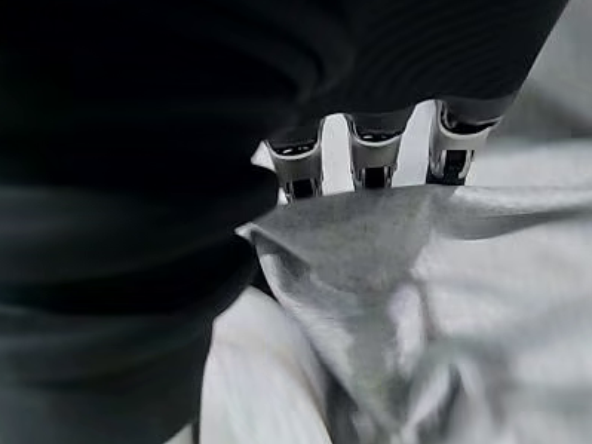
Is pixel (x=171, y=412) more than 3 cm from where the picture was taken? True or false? True.
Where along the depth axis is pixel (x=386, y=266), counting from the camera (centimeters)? 12.7 cm.
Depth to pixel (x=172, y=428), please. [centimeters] 6.1 cm.
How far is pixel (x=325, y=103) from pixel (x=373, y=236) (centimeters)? 5.0 cm.
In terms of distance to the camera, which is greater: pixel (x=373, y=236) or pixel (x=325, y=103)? Pixel (x=373, y=236).
